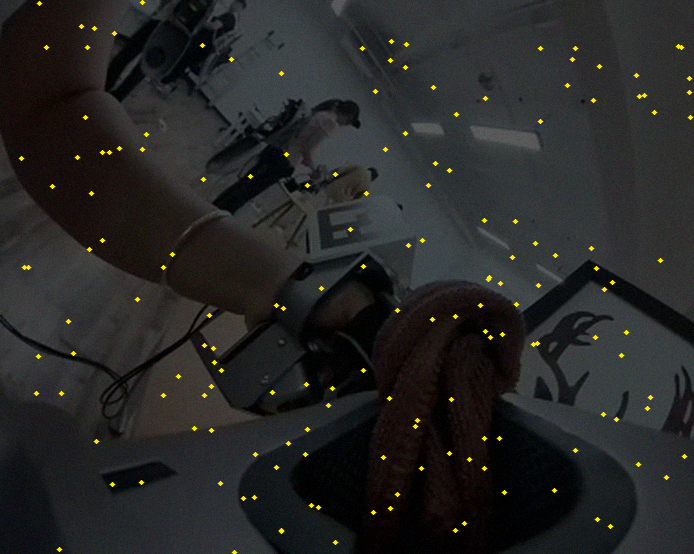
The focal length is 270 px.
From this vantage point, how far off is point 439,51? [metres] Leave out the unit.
3.32

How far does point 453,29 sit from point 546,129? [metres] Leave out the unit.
1.94

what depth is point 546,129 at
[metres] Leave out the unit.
2.82

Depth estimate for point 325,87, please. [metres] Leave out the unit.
5.54

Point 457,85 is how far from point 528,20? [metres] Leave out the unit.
2.39

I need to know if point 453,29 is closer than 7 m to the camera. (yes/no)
yes

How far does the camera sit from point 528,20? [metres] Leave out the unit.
1.64

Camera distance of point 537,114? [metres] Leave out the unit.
2.78

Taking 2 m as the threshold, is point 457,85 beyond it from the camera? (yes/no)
yes

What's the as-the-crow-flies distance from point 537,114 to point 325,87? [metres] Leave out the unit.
4.62

